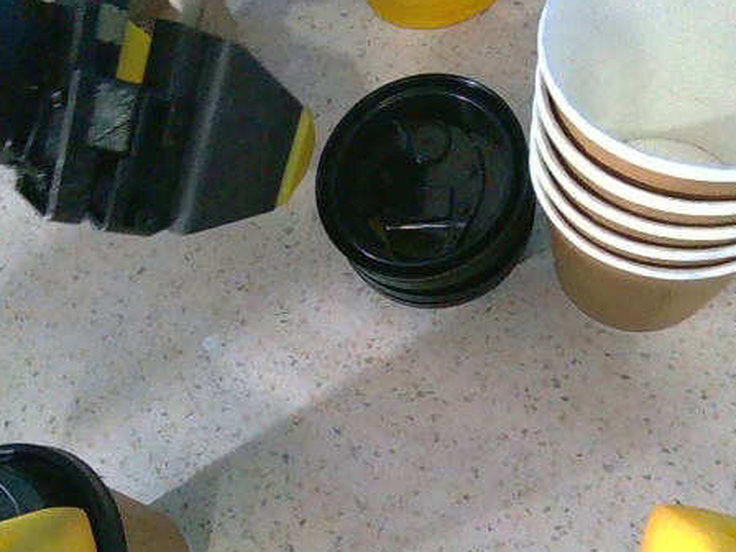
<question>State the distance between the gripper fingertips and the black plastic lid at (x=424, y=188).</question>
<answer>around 21.4 cm</answer>
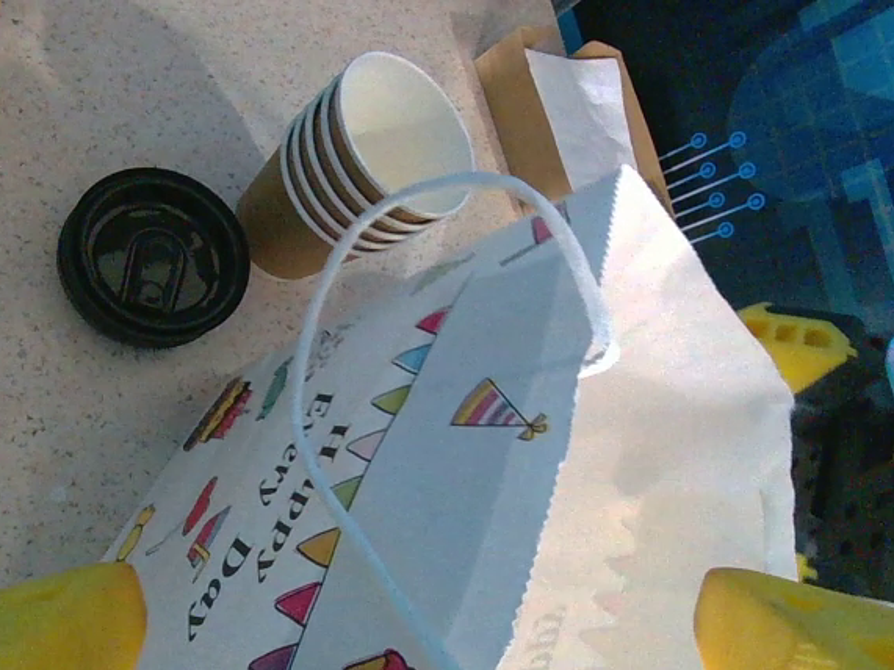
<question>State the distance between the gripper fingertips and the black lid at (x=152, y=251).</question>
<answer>around 28.6 cm</answer>
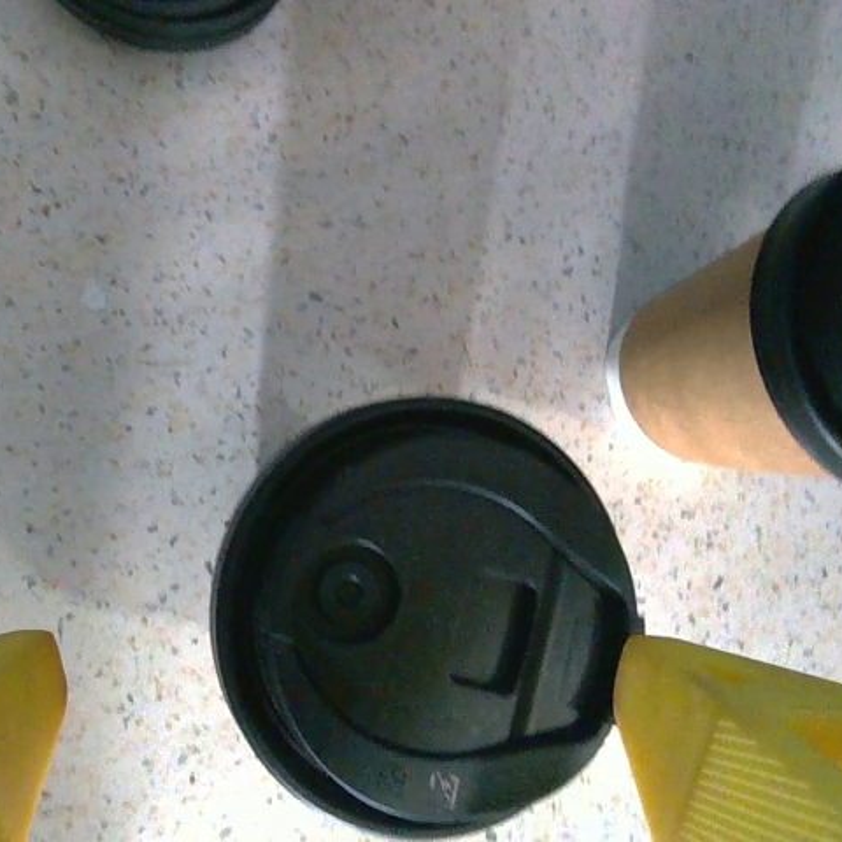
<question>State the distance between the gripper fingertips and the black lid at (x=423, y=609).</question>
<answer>around 3.4 cm</answer>
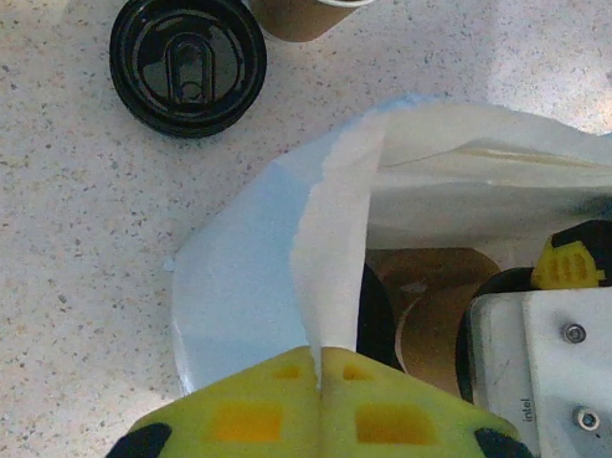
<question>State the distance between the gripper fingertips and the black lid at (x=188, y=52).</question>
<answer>around 25.1 cm</answer>
